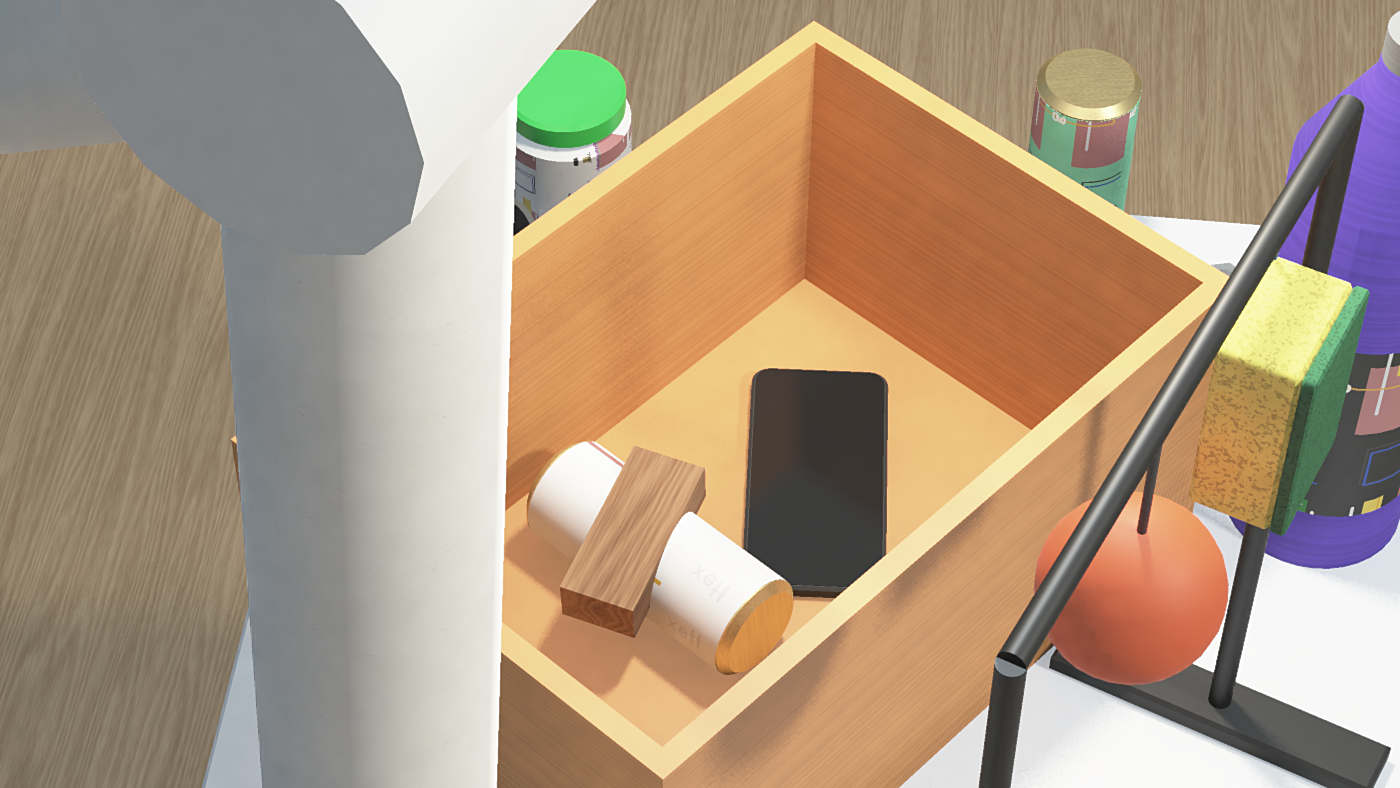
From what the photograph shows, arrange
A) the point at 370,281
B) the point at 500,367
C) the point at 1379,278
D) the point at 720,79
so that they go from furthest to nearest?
the point at 720,79
the point at 1379,278
the point at 500,367
the point at 370,281

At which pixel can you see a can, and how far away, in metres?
(691, 573), 1.461 metres

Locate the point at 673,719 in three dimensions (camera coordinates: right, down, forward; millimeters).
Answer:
(-12, 153, 1467)

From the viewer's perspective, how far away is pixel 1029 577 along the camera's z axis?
4.687ft

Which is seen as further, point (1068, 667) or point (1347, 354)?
point (1068, 667)

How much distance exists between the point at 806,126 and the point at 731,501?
193mm

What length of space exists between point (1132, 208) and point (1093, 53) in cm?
114.5

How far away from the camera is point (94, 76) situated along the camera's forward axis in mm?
740

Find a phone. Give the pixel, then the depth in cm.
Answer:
[817,476], 155.7 cm

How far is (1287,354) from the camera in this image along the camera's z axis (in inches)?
44.38

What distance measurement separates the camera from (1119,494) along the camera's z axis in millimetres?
1050

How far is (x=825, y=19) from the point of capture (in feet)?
9.45

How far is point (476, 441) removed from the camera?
85.4 cm

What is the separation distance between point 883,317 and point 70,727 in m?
0.95

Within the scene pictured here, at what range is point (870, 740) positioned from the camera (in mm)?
1388

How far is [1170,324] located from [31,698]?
3.985 feet

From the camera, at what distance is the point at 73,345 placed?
2.60m

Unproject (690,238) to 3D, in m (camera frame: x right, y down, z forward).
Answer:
(-0.005, -0.077, 1.546)

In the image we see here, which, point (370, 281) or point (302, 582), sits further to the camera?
point (302, 582)
